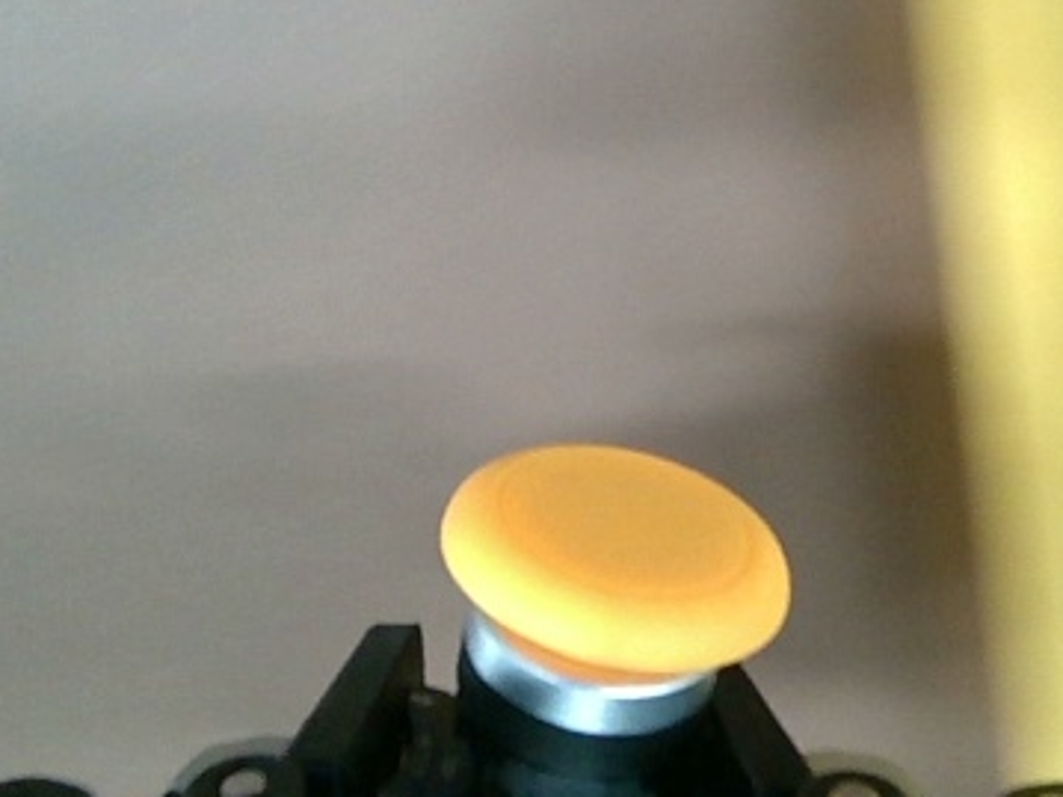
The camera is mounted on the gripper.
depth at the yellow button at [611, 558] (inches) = 5
